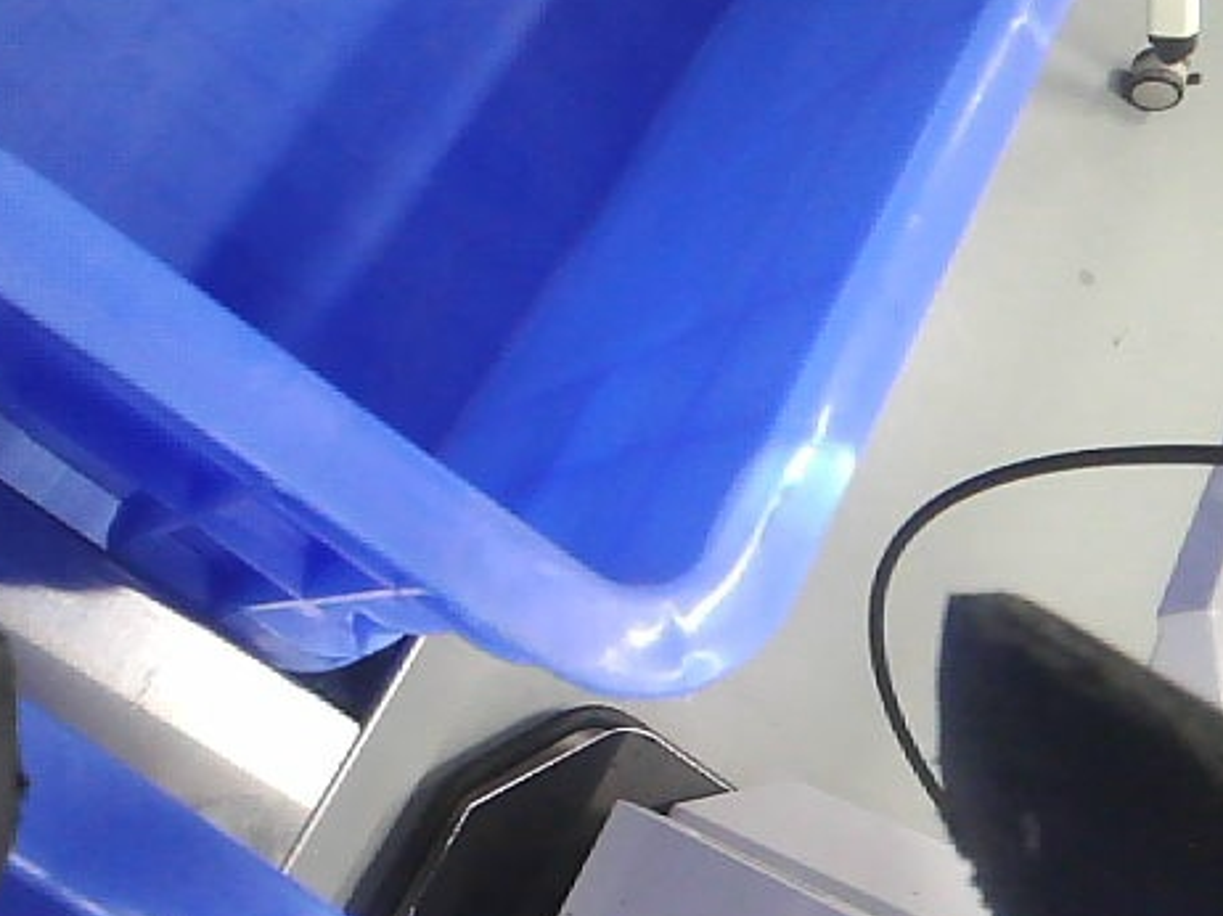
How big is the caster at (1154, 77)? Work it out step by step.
Actual size ≈ 8.2 cm
Edge pixels: (1135, 58), (1180, 103)
Size in the image = sqrt((1180 - 1135)^2 + (103 - 58)^2) = 64 px
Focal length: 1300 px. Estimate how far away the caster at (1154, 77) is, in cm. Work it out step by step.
Depth = focal length * actual size / size in the image = 1300 * 8.2 / 64 = 166.6 cm
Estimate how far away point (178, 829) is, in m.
0.14
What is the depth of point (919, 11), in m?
0.26
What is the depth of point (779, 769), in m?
1.29
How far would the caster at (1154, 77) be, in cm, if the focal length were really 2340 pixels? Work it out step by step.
Depth = focal length * actual size / size in the image = 2340 * 8.2 / 64 = 299.8 cm
